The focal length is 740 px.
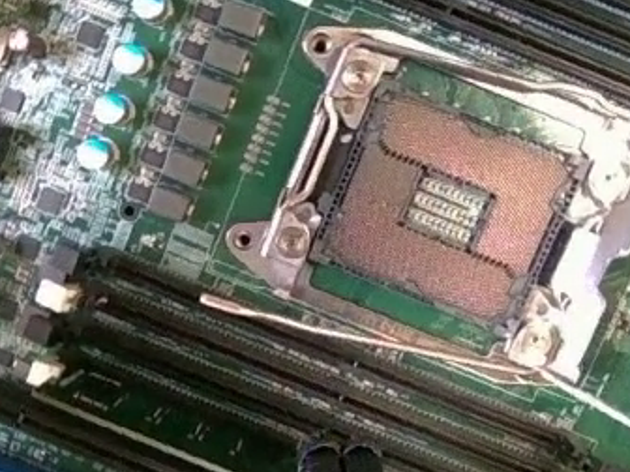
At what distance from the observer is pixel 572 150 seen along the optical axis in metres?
0.197

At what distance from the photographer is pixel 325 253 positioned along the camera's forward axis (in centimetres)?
19.8

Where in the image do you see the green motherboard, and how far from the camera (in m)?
[250, 98], 0.198 m

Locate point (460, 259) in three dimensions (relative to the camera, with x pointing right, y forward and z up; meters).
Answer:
(0.039, 0.199, -0.006)

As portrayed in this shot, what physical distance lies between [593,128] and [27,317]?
0.161 meters

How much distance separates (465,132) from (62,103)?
108mm

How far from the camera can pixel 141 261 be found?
200mm

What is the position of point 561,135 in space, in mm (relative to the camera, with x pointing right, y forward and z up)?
(65, 197, 26)

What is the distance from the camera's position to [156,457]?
201 mm

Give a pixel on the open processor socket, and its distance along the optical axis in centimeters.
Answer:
(447,199), 19.9 centimeters

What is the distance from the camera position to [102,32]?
196 millimetres

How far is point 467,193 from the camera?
198 millimetres

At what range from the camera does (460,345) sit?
0.202m

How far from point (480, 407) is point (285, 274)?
6.4 cm

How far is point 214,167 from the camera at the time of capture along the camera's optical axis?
199mm

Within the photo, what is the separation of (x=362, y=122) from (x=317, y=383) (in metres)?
0.071
